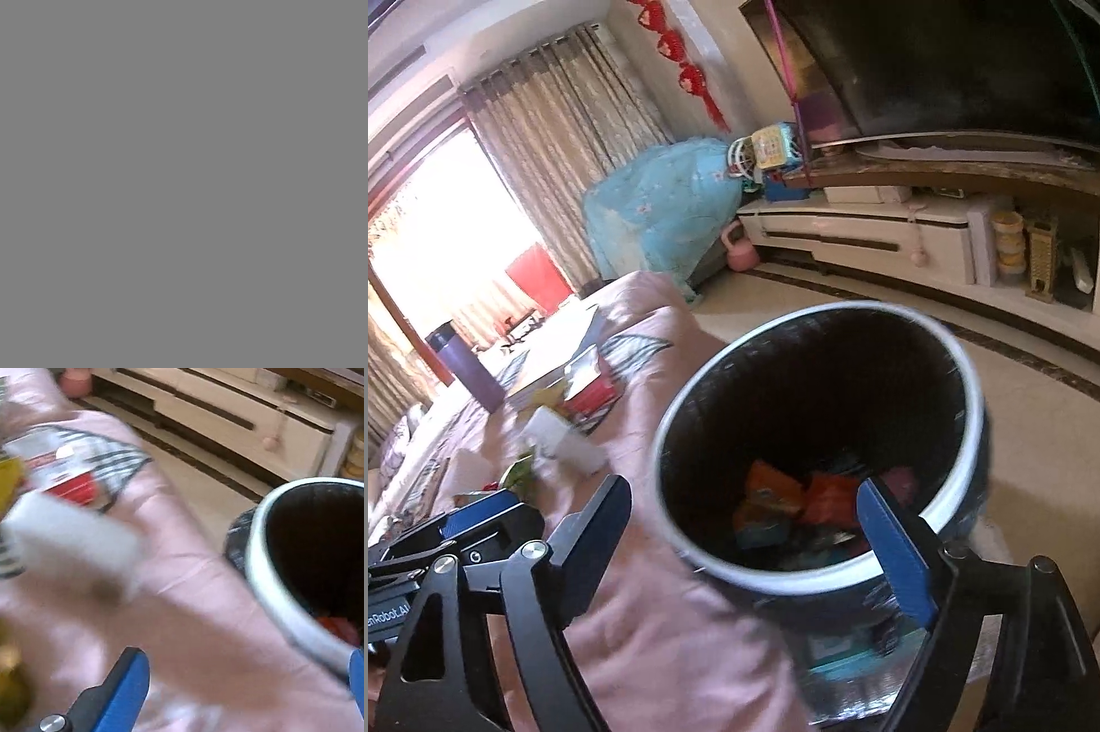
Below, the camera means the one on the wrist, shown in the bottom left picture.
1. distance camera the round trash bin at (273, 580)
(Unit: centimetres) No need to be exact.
21
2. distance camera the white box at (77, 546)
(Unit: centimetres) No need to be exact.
19
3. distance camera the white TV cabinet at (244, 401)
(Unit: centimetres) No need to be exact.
106
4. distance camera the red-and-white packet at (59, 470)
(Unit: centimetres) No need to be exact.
26
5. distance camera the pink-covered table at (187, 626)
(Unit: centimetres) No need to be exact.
21
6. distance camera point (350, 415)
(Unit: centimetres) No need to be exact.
97
